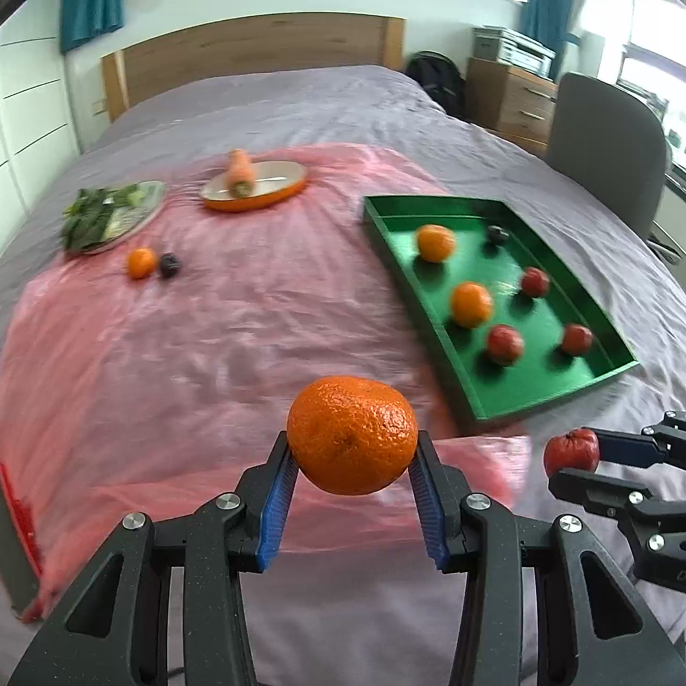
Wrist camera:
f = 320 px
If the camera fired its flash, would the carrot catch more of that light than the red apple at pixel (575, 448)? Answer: no
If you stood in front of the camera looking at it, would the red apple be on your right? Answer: no
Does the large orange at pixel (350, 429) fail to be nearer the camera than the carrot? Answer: no
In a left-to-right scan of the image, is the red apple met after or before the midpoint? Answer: after
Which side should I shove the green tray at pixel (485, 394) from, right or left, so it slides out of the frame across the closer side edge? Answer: left
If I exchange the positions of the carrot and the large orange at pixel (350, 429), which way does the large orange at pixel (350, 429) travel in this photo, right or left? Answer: left
